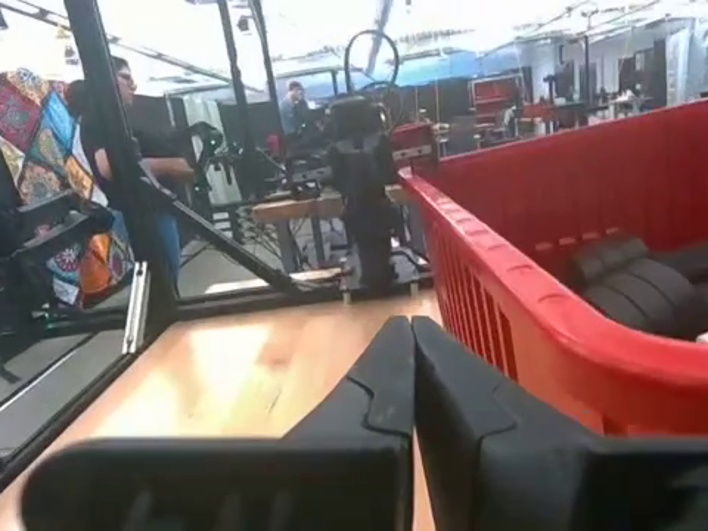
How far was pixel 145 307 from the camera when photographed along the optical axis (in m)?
0.77

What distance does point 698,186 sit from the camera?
60.8 cm

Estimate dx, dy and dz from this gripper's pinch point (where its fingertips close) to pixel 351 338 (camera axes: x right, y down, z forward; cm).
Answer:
(-1.7, 7.8, 52.6)

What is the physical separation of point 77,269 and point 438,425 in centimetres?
412.6

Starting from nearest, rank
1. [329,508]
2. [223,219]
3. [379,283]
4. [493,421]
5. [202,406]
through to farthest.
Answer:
[329,508], [493,421], [202,406], [379,283], [223,219]

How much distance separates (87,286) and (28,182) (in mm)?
867

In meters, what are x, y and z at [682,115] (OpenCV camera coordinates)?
(0.420, -0.192, 0.591)

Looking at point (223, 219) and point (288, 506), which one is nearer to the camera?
point (288, 506)

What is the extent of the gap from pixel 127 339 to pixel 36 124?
3351 mm

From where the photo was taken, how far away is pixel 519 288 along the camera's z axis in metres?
0.16

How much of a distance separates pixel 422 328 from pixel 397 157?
51.9 centimetres

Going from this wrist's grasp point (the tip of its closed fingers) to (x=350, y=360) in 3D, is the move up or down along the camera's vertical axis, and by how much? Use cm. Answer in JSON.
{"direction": "down", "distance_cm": 9.6}

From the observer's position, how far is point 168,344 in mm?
735

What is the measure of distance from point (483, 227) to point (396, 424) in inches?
7.98

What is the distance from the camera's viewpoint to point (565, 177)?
0.61 meters

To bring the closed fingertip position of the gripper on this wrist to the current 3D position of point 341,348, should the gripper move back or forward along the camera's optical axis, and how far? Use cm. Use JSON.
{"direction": "forward", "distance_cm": 50.2}

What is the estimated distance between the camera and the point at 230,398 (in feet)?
1.78

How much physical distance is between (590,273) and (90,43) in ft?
2.44

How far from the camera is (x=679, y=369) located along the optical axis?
98mm

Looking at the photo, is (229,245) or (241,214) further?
(241,214)

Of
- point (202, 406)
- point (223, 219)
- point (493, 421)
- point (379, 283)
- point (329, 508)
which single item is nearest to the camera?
point (329, 508)

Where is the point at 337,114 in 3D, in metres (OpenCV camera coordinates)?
(-0.021, -0.189, 0.598)

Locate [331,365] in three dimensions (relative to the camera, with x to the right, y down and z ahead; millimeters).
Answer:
(-27, 119, 576)

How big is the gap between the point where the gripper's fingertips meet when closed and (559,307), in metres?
0.06

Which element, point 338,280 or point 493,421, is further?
point 338,280

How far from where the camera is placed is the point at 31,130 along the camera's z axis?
10.738ft

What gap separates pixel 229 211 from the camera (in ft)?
7.27
